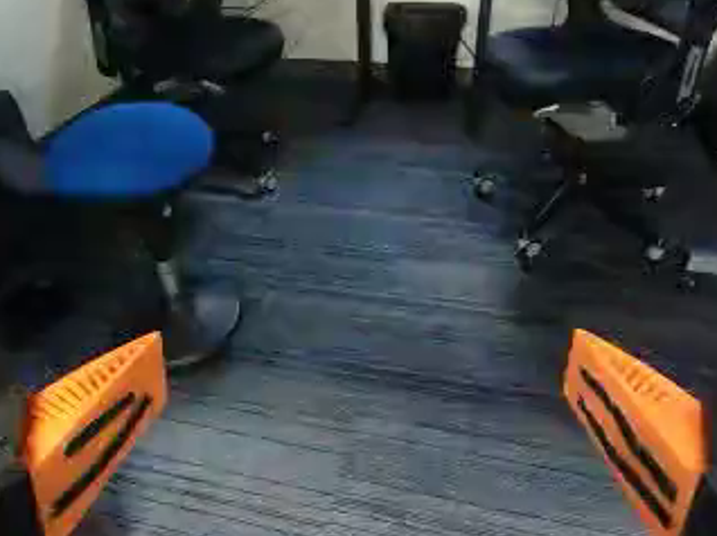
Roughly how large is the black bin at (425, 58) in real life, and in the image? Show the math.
True span ≈ 41.8 cm
Edges: (425, 3), (425, 97)
Span in the image = 97 − 3 = 94 px
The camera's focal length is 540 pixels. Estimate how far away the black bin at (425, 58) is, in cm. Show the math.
Distance = focal length × true span / span in the image = 540 × 41.8 / 94 = 240.1 cm
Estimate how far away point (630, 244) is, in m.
1.62
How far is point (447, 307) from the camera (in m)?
1.43
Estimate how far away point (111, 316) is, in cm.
142.1
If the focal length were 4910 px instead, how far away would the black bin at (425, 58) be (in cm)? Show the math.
Distance = focal length × true span / span in the image = 4910 × 41.8 / 94 = 2183.4 cm
